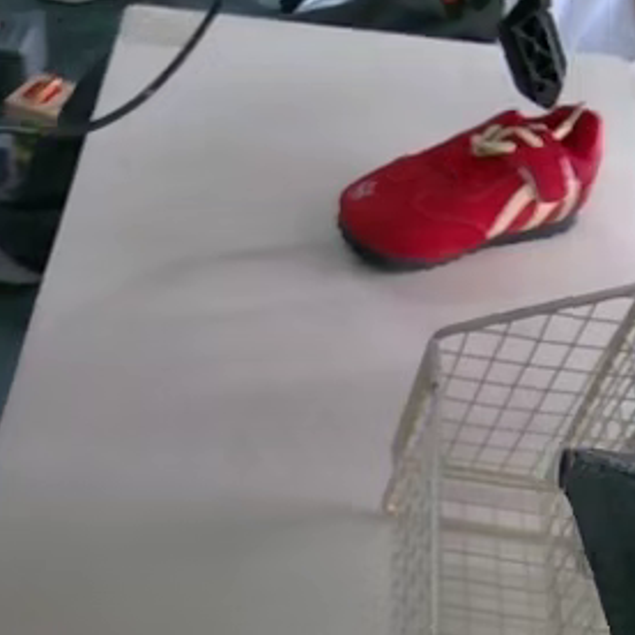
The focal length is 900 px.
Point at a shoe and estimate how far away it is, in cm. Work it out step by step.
Position in the image: (514, 178)
Edge pixels: (339, 224), (601, 153)
Size in pixels = sqrt((601 - 339)^2 + (224 - 153)^2) = 271 px
Physical size: about 15.3 cm
Distance from the camera = focal length * physical size / size in pixels = 900 * 15.3 / 271 = 50.8 cm
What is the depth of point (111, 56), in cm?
62.1
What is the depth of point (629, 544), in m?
0.090
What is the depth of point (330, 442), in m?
0.433
